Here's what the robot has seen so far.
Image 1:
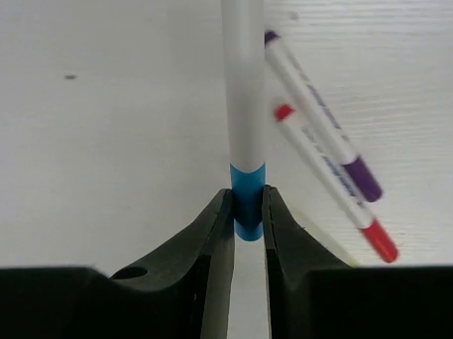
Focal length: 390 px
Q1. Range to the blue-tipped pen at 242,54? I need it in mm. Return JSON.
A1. {"value_mm": 114}

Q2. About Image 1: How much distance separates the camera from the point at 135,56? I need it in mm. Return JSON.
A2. {"value_mm": 243}

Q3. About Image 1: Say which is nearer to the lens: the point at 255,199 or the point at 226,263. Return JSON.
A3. {"value": "point at 226,263"}

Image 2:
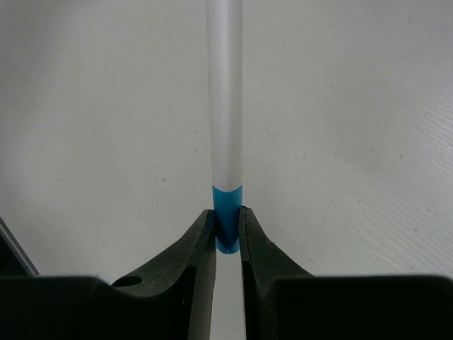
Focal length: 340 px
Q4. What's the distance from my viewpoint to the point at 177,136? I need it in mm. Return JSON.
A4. {"value_mm": 349}

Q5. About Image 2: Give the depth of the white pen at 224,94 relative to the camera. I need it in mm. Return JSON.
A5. {"value_mm": 124}

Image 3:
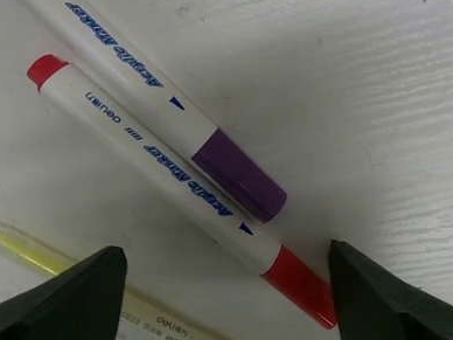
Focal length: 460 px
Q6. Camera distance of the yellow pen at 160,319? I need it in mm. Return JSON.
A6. {"value_mm": 167}

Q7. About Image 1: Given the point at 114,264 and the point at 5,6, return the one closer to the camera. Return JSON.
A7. {"value": "point at 5,6"}

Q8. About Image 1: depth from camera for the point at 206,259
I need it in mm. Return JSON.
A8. {"value_mm": 84}

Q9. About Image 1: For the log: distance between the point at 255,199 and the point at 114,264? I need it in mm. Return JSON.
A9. {"value_mm": 183}

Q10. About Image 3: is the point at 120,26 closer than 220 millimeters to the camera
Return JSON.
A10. {"value": true}

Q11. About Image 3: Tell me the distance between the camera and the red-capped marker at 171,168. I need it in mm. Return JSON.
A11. {"value_mm": 144}

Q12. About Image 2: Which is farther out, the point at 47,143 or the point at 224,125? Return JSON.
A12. {"value": "point at 47,143"}

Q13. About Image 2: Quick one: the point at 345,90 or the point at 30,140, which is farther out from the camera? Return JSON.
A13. {"value": "point at 30,140"}

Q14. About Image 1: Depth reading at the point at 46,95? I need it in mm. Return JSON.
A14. {"value_mm": 259}

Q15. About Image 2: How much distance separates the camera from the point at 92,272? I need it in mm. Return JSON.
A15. {"value_mm": 395}

